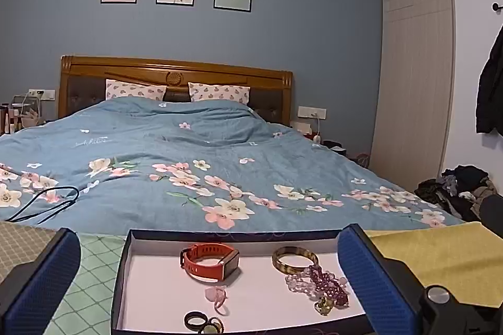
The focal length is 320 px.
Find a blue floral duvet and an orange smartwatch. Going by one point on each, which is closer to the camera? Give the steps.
Blue floral duvet: at (145, 163), depth ≈ 93.5 cm
Orange smartwatch: at (218, 271), depth ≈ 33.6 cm
Comparison: 33.6 < 93.5
Closer: orange smartwatch
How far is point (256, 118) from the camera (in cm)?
212.7
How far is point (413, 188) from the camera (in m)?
2.020
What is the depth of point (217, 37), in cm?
241.6
